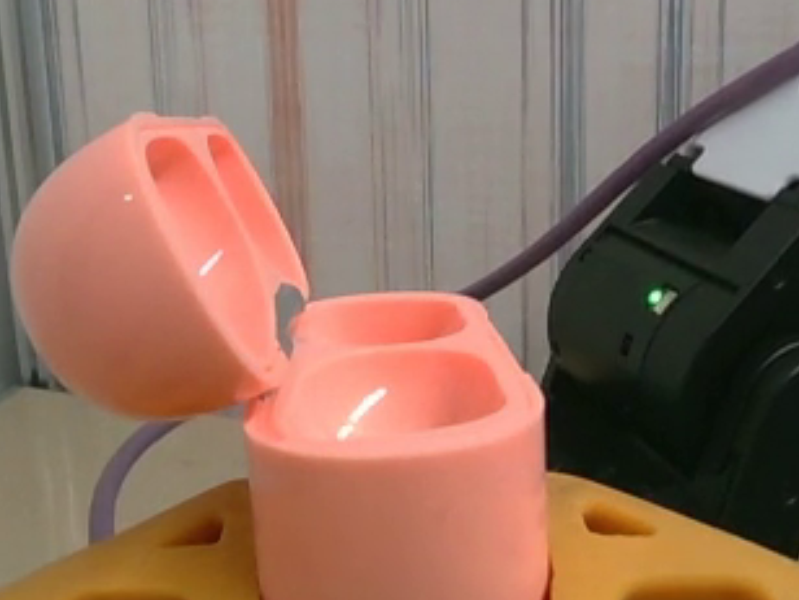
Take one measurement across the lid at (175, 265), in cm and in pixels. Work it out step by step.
Physical size ≈ 2.3 cm
Edge pixels: (31, 343), (276, 212)
Size in pixels = √((276 - 31)² + (343 - 212)²) = 278 px
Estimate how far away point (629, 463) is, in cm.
25.6
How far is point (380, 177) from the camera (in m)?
0.797
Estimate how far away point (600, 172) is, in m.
0.739
